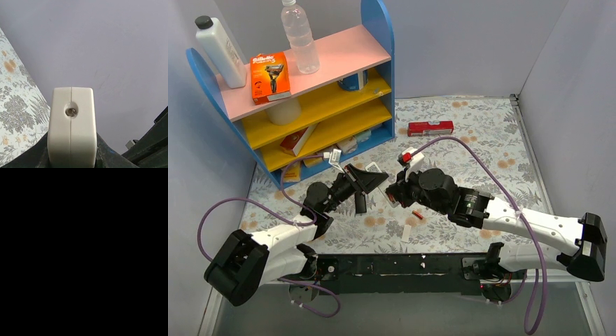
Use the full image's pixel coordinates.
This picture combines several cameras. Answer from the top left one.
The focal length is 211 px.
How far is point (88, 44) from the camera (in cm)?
72.8
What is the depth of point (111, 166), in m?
0.08
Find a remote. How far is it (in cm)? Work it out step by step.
Position in the image: (72, 138)
Edges: (50, 160), (95, 160)
Apparent span = 95 - 50 = 45 px
Real span ≈ 1.8 cm
Depth = focal length · real span / apparent span = 211 · 1.8 / 45 = 8.4 cm
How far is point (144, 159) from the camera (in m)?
0.17
